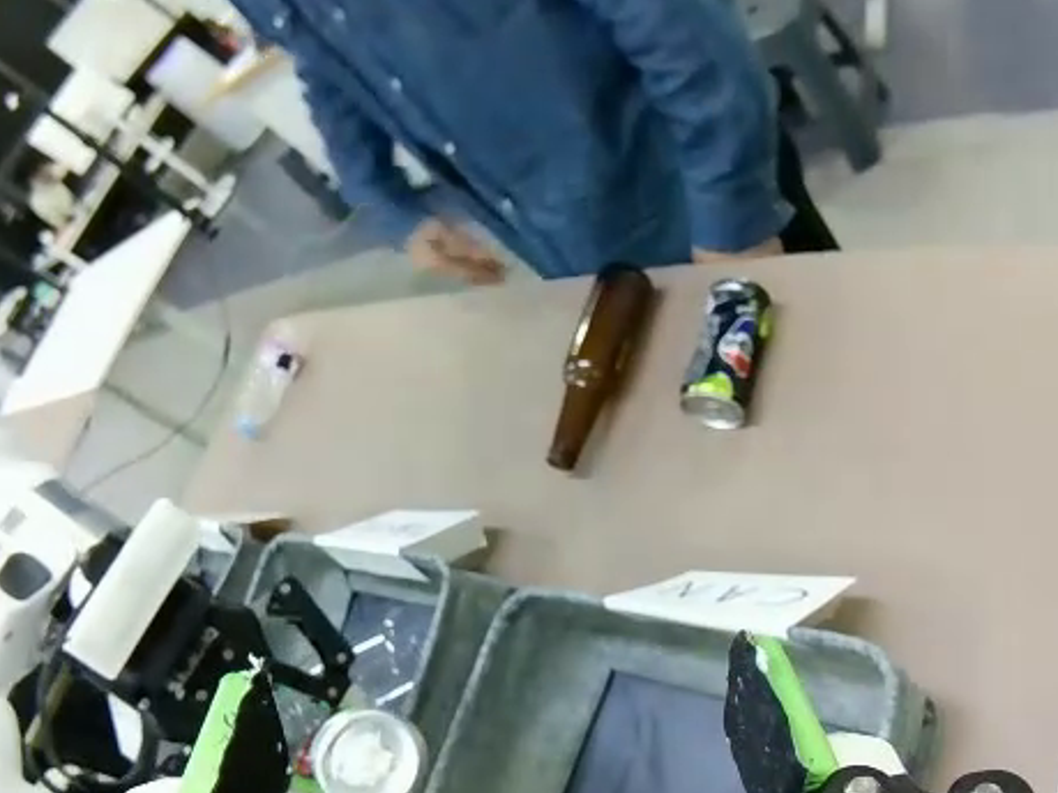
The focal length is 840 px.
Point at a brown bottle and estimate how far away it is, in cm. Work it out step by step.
Position in the image: (618, 305)
Edge pixels: (567, 357), (621, 377)
Size in pixels = √((621 − 567)² + (377 − 357)²) = 58 px
Actual size ≈ 5.1 cm
Distance from the camera = focal length × actual size ÷ size in pixels = 840 × 5.1 ÷ 58 = 73.9 cm
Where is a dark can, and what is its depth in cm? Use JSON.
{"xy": [736, 312], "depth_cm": 62.7}
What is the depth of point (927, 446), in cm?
51.3
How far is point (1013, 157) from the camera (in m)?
1.471
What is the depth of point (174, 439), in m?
3.212
